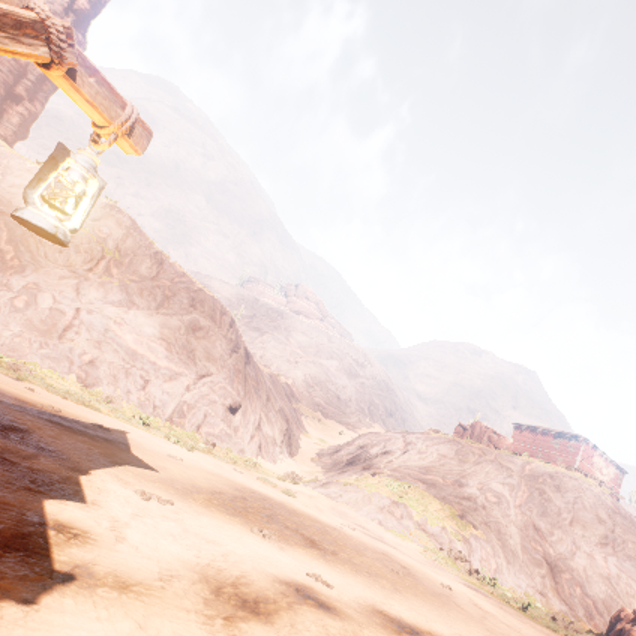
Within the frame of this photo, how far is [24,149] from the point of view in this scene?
81433 millimetres

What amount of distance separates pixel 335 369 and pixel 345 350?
5.03 metres

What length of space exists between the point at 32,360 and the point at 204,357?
979 centimetres

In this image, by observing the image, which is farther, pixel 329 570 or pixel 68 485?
pixel 329 570

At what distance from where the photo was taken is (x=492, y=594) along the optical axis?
58.8 feet

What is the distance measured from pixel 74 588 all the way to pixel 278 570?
395 centimetres

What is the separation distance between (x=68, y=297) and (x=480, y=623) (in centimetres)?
2591

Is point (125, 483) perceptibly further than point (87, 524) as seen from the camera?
Yes

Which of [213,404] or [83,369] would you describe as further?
[213,404]

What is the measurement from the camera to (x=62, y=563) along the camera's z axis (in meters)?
4.86

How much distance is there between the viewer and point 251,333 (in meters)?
66.1

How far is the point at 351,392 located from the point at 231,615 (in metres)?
60.9

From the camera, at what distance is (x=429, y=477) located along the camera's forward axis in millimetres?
29621

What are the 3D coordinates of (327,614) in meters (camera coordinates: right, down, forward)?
(0.14, 4.04, 6.17)

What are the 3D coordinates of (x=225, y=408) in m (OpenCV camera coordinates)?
(-5.69, 5.92, 30.34)

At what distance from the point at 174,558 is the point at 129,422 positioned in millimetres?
16394

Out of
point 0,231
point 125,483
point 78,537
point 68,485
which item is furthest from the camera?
point 0,231

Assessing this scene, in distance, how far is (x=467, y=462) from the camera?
31.5 m

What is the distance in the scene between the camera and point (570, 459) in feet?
145

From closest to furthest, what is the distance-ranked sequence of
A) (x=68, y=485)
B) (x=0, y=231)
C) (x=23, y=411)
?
(x=68, y=485) → (x=23, y=411) → (x=0, y=231)

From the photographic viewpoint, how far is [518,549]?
948 inches

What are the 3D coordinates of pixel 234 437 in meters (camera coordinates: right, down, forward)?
(-5.05, 7.57, 29.62)

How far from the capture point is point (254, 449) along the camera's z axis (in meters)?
30.5
